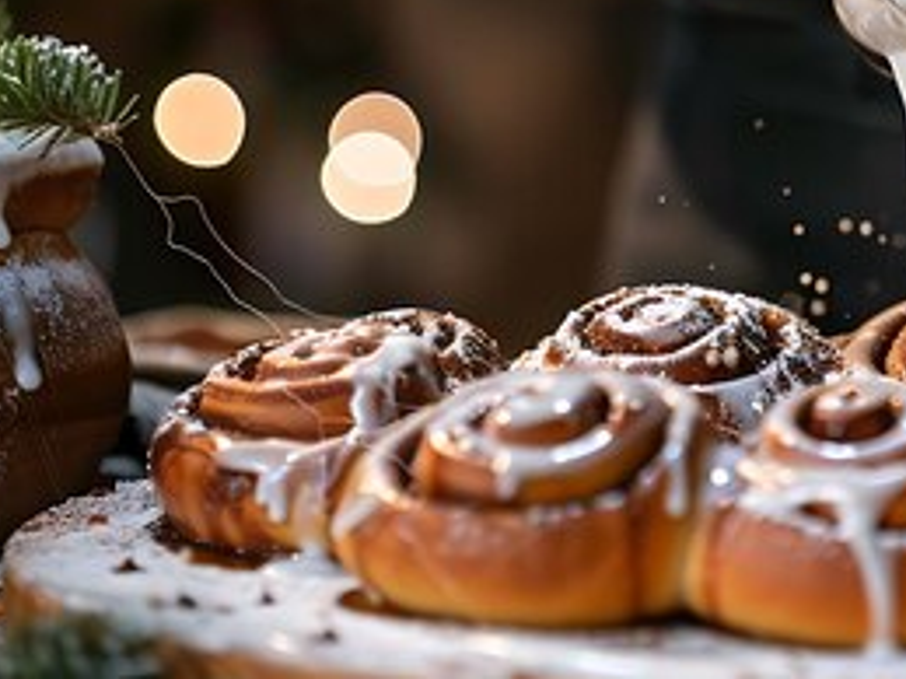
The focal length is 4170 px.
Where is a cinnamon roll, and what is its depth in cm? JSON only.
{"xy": [533, 502], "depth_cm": 102.4}
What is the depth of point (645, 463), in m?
1.037
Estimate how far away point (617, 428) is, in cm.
103.6
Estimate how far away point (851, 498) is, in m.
1.014
